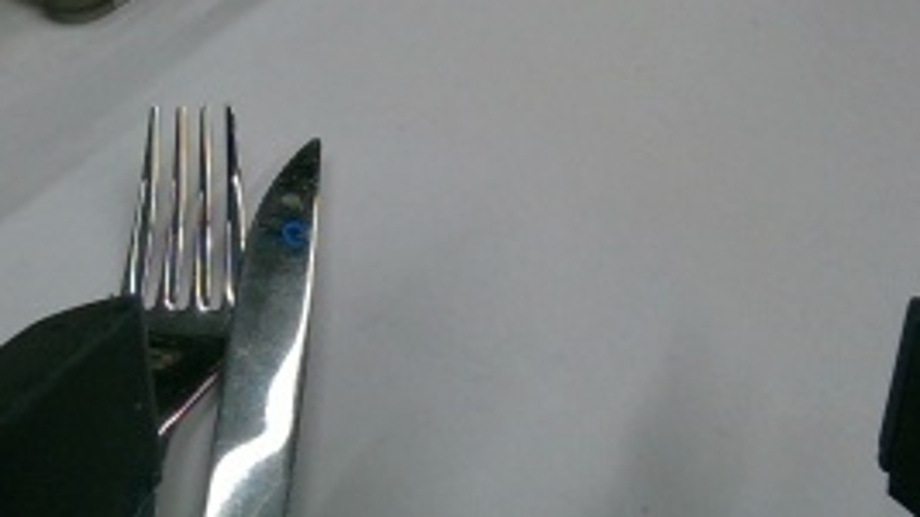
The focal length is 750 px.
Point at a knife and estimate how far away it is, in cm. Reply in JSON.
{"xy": [256, 370], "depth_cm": 13.7}
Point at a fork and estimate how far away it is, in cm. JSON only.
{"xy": [184, 305], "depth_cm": 14.8}
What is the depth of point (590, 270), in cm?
16.5
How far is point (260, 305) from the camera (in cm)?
14.5
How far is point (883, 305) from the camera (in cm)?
16.7
